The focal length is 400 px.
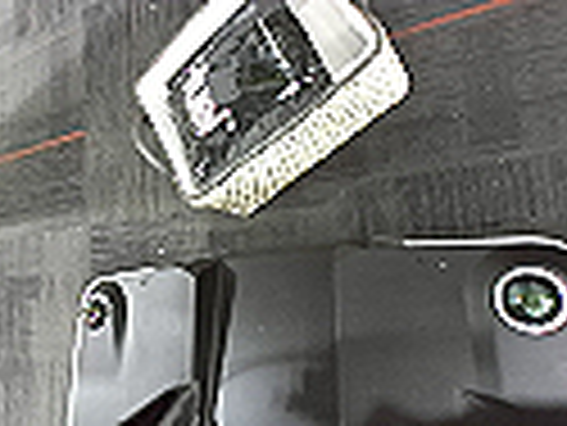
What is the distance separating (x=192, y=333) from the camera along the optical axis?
49.5 centimetres

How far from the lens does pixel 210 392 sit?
19.37 inches

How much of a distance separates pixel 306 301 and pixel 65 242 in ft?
2.72

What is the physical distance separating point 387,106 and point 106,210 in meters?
0.71

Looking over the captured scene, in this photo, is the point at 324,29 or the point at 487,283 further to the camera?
the point at 324,29

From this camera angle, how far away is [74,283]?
3.284 feet

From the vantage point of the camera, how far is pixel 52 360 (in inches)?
39.89

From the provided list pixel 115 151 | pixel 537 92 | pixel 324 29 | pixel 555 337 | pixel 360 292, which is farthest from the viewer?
pixel 115 151

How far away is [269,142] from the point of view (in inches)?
23.23

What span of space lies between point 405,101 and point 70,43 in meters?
0.97

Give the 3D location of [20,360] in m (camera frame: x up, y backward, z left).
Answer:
(-0.421, -1.071, 0.750)

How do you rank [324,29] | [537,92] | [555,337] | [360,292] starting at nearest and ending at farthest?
[555,337]
[360,292]
[537,92]
[324,29]

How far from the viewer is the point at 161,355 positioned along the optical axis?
20.05 inches

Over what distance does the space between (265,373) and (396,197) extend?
1.205 ft

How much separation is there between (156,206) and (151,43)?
410 mm

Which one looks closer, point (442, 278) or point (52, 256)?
point (442, 278)

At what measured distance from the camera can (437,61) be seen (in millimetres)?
670

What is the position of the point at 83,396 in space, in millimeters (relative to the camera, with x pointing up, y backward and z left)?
(-267, -552, 290)

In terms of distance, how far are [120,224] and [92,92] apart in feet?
1.25

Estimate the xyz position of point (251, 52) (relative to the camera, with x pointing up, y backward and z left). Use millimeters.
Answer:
(262, -643, 52)

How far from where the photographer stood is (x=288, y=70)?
59.8cm

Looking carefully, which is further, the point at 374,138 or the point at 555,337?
the point at 374,138

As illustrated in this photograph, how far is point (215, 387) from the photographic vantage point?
495 mm
